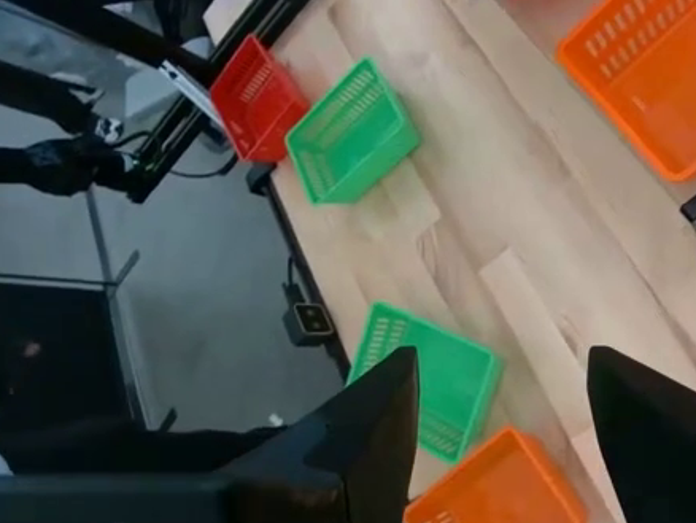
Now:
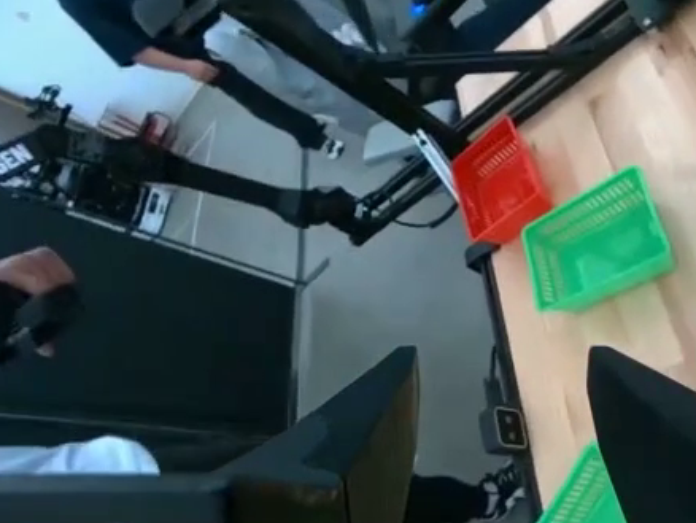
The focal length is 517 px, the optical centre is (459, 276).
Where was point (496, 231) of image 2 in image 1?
[265, 146]
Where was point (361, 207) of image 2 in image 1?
[130, 160]
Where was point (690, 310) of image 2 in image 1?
[438, 174]
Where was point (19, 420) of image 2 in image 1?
out of view
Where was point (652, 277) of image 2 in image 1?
[405, 154]
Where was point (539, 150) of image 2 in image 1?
[293, 66]
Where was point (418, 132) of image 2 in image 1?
[165, 64]
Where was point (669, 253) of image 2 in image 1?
[413, 130]
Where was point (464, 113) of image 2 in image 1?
[216, 42]
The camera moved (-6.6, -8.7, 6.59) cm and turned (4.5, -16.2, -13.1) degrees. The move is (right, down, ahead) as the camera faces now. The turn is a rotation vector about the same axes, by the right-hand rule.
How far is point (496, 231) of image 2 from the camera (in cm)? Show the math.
Match in image 1: (265, 146)
Lens distortion: small
With the camera's turn undone = (265, 146) rotated by (-4.5, 16.2, 13.1) degrees = (447, 173)
Parallax in y = 173 - 231 = -58 px
Pixels from centre = 173 - 276 = -103 px
Depth = (focal length * move down - pixels from centre * move ahead) / parallax = (517 * (-8.7) - (-103) * 6.59) / (-58) = (-4497.9 - (-678.77)) / (-58) = -3819.13 / (-58) = 65.8 cm
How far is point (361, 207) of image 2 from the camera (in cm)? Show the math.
Match in image 1: (130, 160)
Lens distortion: small
With the camera's turn undone = (130, 160) rotated by (-4.5, 16.2, 13.1) degrees = (335, 166)
Parallax in y = 166 - 207 = -41 px
Pixels from centre = 166 - 276 = -110 px
Depth = (focal length * move down - pixels from centre * move ahead) / parallax = (517 * (-8.7) - (-110) * 6.59) / (-41) = (-4497.9 - (-724.9)) / (-41) = -3773 / (-41) = 92.0 cm
